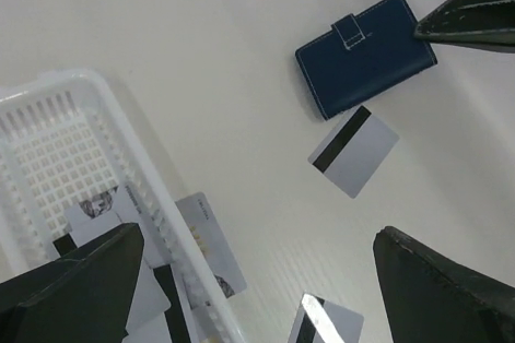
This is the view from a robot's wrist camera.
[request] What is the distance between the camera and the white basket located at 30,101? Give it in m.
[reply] 0.309 m or so.
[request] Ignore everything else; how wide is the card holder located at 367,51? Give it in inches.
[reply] Maybe 3.9 in.
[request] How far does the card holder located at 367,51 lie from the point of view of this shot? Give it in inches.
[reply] 14.5 in.
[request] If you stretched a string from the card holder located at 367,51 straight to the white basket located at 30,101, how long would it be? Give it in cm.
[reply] ~27.4 cm
